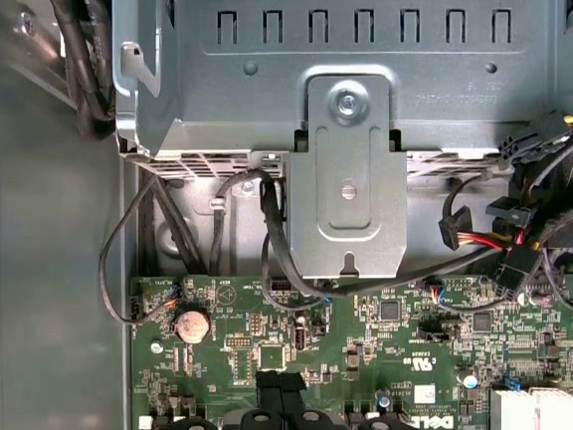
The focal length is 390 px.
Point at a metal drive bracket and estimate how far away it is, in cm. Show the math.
Pixel: (348, 183)
Edges: (347, 77), (347, 274)
Span in pixels = 274 - 77 = 197 px
Physical span ≈ 8.1 cm
Depth = focal length × physical span / span in pixels = 390 × 8.1 / 197 = 16.0 cm
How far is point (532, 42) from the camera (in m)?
0.16
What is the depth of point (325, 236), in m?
0.16
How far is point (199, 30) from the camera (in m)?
0.16
